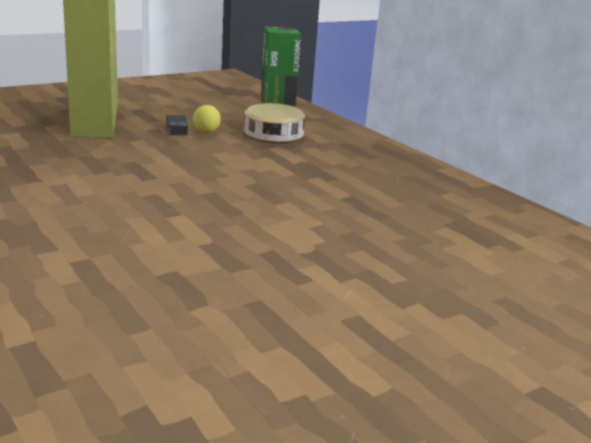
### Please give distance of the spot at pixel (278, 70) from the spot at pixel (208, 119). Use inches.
7.5

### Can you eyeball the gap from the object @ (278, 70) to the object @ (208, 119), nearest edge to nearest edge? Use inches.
5.6

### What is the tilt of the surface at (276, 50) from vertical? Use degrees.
0

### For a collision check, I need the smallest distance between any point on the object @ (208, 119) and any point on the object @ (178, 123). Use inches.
0.3

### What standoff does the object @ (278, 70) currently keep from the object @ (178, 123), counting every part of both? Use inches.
6.2

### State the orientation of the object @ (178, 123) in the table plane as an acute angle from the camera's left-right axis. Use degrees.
78

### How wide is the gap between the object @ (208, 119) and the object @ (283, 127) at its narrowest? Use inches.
1.3

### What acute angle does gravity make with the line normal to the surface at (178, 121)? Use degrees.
1

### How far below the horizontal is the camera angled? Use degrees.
24

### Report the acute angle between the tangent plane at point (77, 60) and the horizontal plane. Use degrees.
90

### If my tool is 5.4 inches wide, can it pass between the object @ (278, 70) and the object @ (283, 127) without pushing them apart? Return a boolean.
False

